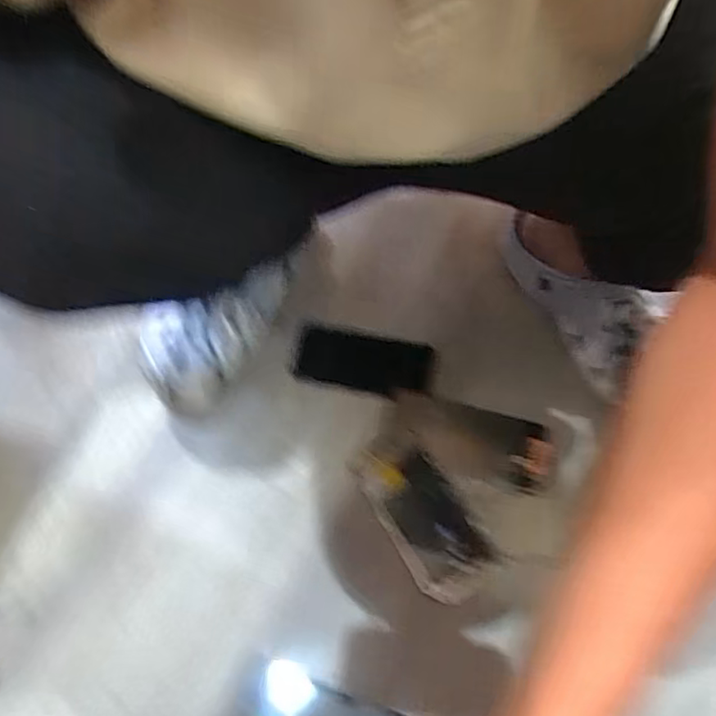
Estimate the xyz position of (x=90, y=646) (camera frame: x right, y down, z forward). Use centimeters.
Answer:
(-23.2, 25.1, 52.7)

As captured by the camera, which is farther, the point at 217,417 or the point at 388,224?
the point at 388,224

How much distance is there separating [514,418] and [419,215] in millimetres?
274

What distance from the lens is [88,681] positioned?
513 mm

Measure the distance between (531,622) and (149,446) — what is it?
15.58 inches

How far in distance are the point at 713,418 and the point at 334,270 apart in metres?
0.50

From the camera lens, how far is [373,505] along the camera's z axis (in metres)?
0.58

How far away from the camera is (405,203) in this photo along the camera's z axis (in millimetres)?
741

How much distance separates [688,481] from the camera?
10.11 inches

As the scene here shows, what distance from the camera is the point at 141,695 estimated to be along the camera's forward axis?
1.670 feet

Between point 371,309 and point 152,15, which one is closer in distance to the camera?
point 152,15

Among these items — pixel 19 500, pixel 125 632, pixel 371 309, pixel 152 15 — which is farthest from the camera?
pixel 371 309

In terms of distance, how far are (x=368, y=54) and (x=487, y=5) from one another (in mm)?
48

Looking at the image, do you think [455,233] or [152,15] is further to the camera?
[455,233]

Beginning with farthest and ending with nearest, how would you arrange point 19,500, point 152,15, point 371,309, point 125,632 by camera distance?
point 371,309, point 19,500, point 125,632, point 152,15

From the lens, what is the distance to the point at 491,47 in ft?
0.82

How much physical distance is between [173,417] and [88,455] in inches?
3.65

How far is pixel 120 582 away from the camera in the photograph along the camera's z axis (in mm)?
554

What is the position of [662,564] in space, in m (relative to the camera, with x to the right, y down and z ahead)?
(0.129, 0.088, 0.254)

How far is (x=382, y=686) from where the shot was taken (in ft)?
1.67

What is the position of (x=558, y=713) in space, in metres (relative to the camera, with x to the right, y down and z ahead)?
(0.086, 0.153, 0.253)

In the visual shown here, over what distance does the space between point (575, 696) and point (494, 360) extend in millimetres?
418

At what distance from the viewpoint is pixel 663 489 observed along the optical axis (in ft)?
0.86
